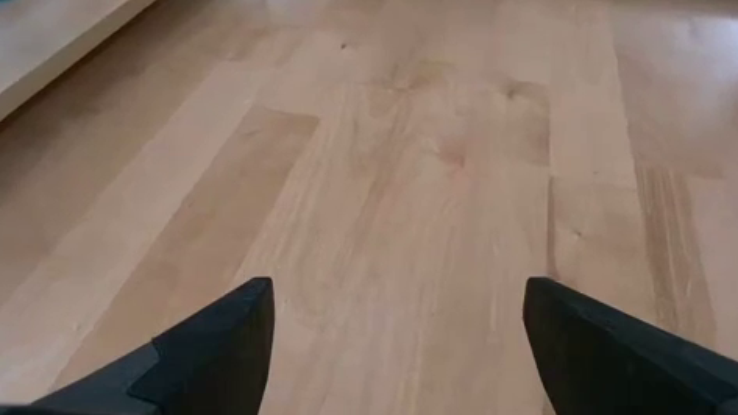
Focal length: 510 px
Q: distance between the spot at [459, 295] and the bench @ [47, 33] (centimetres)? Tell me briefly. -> Taking depth into account, the spot at [459, 295] and the bench @ [47, 33] are 28.7 centimetres apart.
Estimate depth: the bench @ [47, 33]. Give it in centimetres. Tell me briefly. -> The bench @ [47, 33] has a depth from the camera of 30.0 centimetres.
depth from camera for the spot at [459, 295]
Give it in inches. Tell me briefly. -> The spot at [459, 295] appears at a camera distance of 9.0 inches.
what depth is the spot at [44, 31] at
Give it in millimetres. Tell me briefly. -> The camera is separated from the spot at [44, 31] by 302 millimetres.
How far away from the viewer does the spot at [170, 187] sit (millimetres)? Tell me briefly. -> Looking through the camera, the spot at [170, 187] is about 272 millimetres away.
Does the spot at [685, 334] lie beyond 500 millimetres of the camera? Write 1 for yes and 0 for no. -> 0
